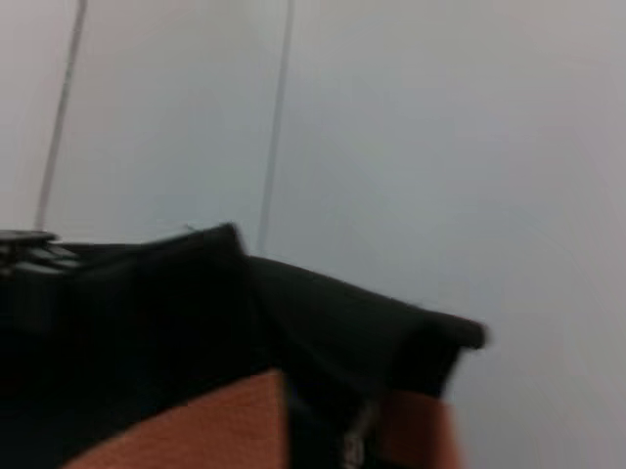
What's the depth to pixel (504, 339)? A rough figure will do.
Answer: 52 cm
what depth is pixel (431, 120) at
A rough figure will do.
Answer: 60 cm
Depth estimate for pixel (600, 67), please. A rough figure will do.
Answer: 53 cm
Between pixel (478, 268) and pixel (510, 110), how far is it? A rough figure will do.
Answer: 15 cm
